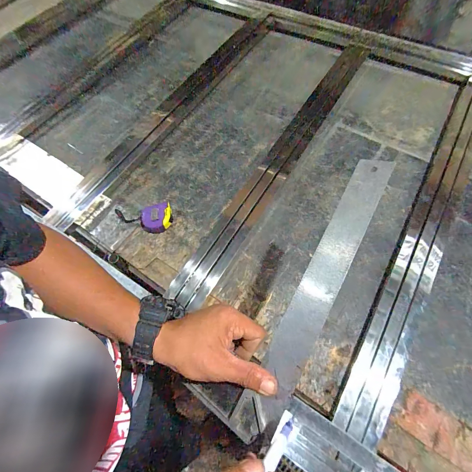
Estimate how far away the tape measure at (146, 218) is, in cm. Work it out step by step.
Edges: (118, 218), (172, 210)
Actual span ~ 13.5 cm
Apparent span = sqrt((172 - 118)**2 + (218 - 210)**2) = 55 px
Focal length ~ 270 px
Depth = focal length * actual span / apparent span = 270 * 13.5 / 55 = 66.3 cm
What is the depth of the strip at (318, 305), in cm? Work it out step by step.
Edges: (385, 162), (259, 427)
Actual span ~ 33.1 cm
Apparent span = sqrt((385 - 259)**2 + (427 - 162)**2) = 293 px
Depth = focal length * actual span / apparent span = 270 * 33.1 / 293 = 30.5 cm
